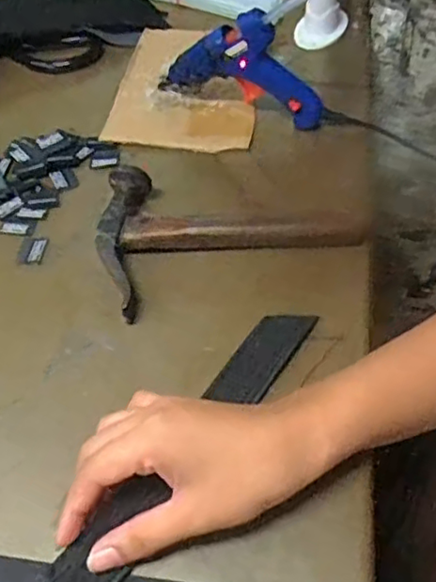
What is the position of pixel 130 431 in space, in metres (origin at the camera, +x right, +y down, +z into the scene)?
(-0.043, 0.068, 0.314)

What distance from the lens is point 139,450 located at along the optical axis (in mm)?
311

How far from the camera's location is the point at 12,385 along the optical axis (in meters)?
0.40

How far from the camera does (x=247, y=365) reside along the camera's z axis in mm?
405

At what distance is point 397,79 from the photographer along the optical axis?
636 millimetres

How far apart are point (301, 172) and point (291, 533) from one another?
27.3 cm

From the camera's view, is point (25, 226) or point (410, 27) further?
point (410, 27)

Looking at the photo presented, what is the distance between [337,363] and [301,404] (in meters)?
0.09

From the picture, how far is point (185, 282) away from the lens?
1.451 feet

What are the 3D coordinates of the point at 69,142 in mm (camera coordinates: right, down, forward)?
(-125, -125, 515)

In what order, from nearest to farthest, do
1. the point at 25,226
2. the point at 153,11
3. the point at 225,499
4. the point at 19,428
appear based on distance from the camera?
the point at 225,499 < the point at 19,428 < the point at 25,226 < the point at 153,11

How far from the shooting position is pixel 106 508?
344 millimetres

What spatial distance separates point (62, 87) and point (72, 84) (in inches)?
0.42

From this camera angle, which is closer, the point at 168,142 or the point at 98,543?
the point at 98,543

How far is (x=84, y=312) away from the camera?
0.43 m

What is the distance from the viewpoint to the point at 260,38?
47.9cm

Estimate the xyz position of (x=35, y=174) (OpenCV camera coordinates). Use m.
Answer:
(-0.149, -0.096, 0.502)

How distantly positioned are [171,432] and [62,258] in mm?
200

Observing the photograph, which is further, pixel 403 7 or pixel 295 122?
pixel 403 7

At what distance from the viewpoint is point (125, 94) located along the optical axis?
0.55 metres

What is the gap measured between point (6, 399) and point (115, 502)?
4.05 inches

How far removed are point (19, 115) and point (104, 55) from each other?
111 mm

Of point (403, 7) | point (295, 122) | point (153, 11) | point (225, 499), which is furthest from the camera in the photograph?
point (153, 11)
